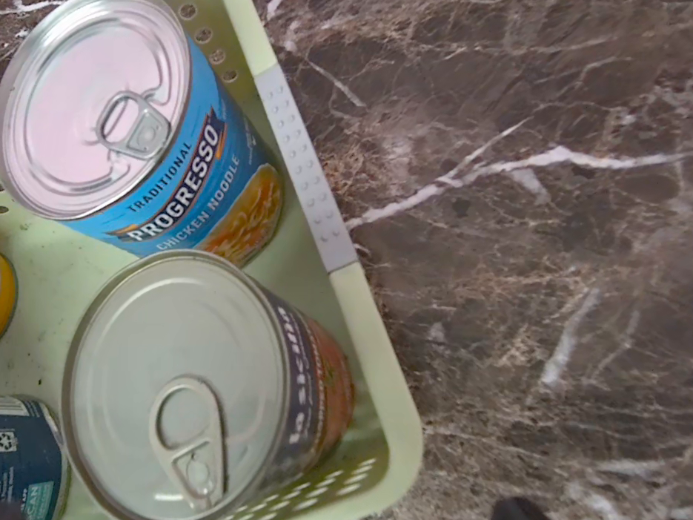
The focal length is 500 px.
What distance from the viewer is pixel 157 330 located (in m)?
0.145

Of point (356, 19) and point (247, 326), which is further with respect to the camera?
point (356, 19)

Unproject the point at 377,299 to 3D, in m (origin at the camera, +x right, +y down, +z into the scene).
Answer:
(0.013, 0.017, 0.246)

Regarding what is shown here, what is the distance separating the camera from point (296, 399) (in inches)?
5.54

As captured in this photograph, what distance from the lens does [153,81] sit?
6.50 inches

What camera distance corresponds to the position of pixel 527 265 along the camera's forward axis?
9.35 inches

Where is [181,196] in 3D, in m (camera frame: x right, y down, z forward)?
(-0.061, -0.021, 0.174)

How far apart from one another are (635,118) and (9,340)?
0.350m

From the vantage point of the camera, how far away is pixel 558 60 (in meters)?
0.256

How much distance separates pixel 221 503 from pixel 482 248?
160 millimetres

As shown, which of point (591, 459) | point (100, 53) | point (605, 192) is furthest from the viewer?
point (605, 192)

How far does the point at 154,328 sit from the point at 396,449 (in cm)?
7.8

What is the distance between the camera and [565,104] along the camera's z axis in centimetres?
25.1

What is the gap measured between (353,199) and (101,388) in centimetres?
15.3

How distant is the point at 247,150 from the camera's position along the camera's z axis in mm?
211

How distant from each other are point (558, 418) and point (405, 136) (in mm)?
135

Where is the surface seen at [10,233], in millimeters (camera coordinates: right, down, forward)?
(-222, -16, 293)

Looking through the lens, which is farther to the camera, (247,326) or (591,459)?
(591,459)

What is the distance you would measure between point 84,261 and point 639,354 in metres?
0.279

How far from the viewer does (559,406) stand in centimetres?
22.4

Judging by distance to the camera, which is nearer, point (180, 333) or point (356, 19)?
point (180, 333)

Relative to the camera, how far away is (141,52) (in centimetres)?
16.8

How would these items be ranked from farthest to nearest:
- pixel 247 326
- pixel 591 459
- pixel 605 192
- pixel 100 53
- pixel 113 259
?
pixel 113 259, pixel 605 192, pixel 591 459, pixel 100 53, pixel 247 326
